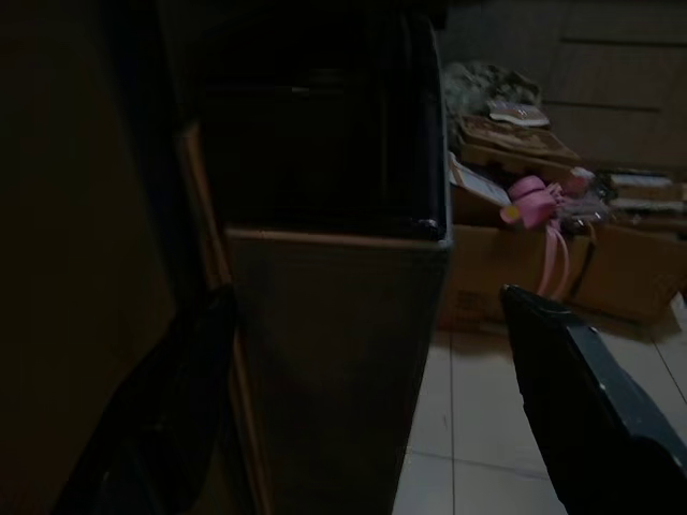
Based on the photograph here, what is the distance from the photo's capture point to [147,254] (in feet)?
0.336

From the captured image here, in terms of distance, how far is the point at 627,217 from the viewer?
1089mm

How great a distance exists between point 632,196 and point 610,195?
0.251 feet

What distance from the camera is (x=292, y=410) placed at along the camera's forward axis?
0.118 meters

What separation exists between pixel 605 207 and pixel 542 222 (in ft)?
0.668

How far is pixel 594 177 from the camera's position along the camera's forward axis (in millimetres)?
1110

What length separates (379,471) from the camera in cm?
13.0

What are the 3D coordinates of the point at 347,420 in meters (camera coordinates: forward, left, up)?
(0.117, 0.000, -0.044)

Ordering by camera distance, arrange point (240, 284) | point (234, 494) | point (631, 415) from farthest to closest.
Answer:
point (234, 494) → point (240, 284) → point (631, 415)

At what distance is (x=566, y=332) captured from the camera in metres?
0.080

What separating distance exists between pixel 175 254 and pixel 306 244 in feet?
0.118

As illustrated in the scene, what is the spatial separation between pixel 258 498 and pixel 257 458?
28mm

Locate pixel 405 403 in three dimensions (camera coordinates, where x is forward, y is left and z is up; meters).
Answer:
(0.110, -0.015, -0.038)

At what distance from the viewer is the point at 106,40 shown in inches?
2.91

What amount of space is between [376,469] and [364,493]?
18mm

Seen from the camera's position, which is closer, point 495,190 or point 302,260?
point 302,260

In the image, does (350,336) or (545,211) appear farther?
(545,211)

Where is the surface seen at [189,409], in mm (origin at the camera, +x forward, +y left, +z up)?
(74, 26, -26)

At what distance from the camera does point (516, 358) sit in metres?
0.099

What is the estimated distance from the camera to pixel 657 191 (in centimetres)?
112.2

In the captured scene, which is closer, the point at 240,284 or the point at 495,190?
the point at 240,284

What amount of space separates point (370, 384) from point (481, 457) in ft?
3.055

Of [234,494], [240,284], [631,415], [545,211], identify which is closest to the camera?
[631,415]
